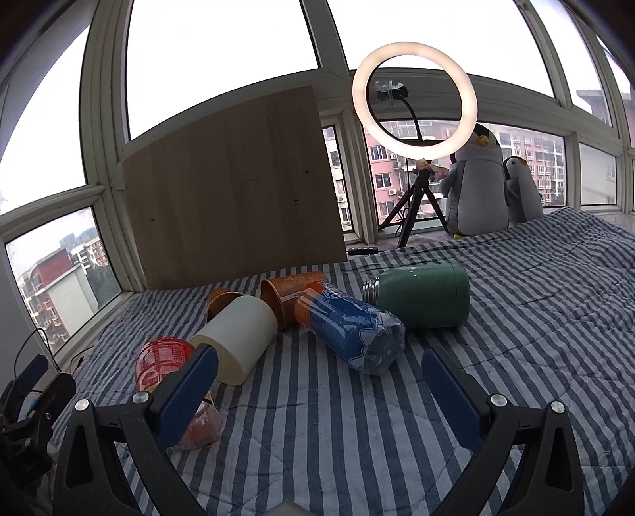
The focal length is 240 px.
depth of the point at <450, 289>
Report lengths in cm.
24 cm

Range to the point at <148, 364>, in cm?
18 cm

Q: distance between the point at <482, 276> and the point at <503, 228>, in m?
0.27 m

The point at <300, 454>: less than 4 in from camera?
No

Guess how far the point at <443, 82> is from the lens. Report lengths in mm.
401 mm

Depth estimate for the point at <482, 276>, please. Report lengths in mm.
340 mm

